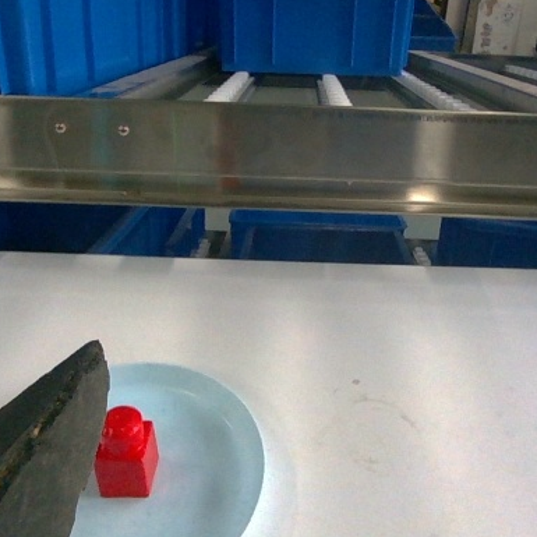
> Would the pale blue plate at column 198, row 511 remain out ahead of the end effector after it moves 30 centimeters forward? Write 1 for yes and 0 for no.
0
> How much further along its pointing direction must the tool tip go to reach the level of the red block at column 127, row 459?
Roughly 15 centimeters ahead of the tips.
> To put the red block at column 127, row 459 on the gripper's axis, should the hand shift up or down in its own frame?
Go down.
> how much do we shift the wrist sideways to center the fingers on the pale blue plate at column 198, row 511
From here, 7 centimeters to the left.
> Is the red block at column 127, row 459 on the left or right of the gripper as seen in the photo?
Going by the photo, left.
